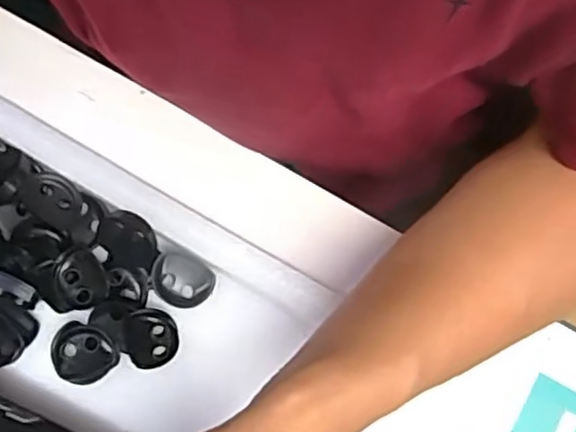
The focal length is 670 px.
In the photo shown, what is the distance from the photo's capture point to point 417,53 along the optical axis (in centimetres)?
28.4

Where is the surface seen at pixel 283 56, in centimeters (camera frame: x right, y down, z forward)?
(-0.2, -7.4, 31.3)

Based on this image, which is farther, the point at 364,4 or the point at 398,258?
the point at 398,258

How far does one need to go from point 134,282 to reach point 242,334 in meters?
0.069

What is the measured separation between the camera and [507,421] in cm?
40.5

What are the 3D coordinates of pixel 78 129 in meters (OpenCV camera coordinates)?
(-0.136, -0.056, 0.434)

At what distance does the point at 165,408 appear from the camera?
1.267ft

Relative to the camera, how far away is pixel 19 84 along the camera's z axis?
43.4 cm

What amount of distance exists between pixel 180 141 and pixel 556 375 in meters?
0.275

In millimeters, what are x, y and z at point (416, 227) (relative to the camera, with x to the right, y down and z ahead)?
(69, 6, 360)

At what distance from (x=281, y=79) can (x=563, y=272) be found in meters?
0.163

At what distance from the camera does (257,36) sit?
1.006ft

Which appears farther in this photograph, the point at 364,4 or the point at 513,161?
the point at 513,161

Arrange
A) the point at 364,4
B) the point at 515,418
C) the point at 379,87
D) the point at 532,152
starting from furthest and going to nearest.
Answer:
the point at 515,418 → the point at 532,152 → the point at 379,87 → the point at 364,4

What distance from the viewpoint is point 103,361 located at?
1.241 feet

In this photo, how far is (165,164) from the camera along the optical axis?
1.427ft

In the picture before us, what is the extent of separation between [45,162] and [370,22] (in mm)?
209

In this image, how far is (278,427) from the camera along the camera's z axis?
0.265 meters

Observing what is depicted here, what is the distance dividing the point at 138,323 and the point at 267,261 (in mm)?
80

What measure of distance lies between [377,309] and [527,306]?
0.070m

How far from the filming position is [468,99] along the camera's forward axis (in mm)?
384

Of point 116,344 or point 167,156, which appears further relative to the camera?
point 167,156

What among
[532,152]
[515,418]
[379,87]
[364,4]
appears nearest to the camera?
[364,4]
